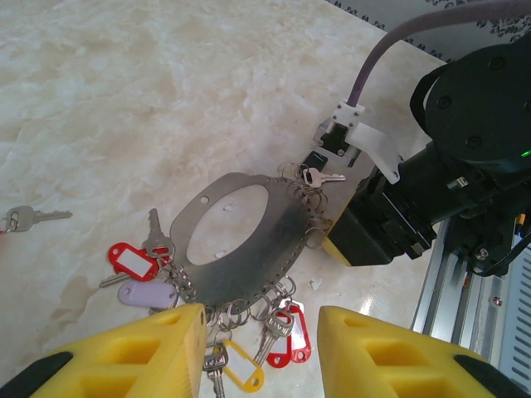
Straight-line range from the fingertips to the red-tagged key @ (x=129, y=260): 236 mm.
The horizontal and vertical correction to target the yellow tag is 16 mm to the left and 174 mm down.
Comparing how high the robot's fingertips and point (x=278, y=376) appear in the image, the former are higher.
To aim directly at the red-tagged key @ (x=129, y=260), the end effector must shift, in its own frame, down.
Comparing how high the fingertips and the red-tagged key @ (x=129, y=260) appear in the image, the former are lower.
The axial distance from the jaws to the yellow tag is 114 mm.
